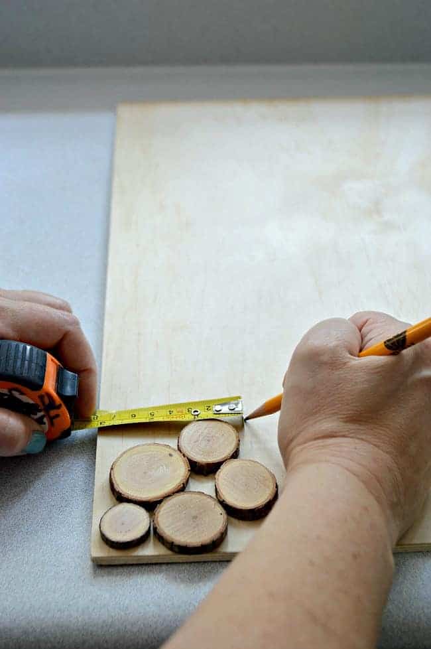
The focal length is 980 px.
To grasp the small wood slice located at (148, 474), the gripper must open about 4.1 centimeters.
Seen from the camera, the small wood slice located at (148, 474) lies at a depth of 49.7 centimeters.
